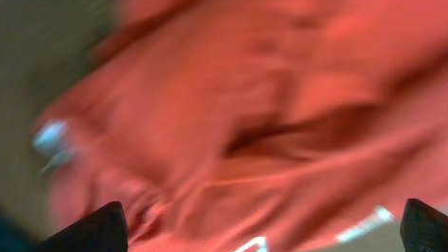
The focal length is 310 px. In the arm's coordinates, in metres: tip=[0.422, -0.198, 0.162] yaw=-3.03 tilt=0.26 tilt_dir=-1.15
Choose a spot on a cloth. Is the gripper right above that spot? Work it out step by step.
Cloth: at (321, 87)
Where the gripper would land: (281, 110)
Error right in the image ≈ 0.030 m
Error up in the image ≈ 0.020 m
Image right, in the arm's axes = (cos(yaw), sin(yaw)) = (cos(-3.03), sin(-3.03)) = (-0.994, -0.111)
Image up, in the arm's axes = (-sin(yaw), cos(yaw)) = (0.111, -0.994)
Move = error right × image right + error up × image up = 0.030 × (-0.994, -0.111) + 0.020 × (0.111, -0.994) = (-0.028, -0.023) m
New position = tip + move = (0.422, -0.198) + (-0.028, -0.023) = (0.394, -0.221) m
Distance to move = √((-0.028)² + (-0.023)²) = 0.036 m
Lined up (within 0.02 m)? 0.036 ≥ 0.02, so no
